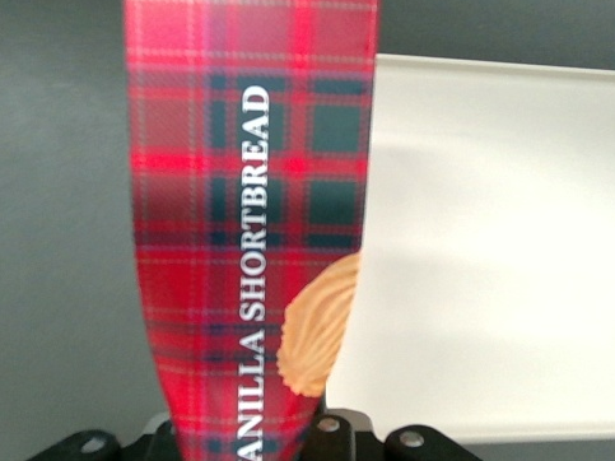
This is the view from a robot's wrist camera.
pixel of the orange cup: no orange cup in view
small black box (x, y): not in frame
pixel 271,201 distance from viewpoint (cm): 8.7
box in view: true
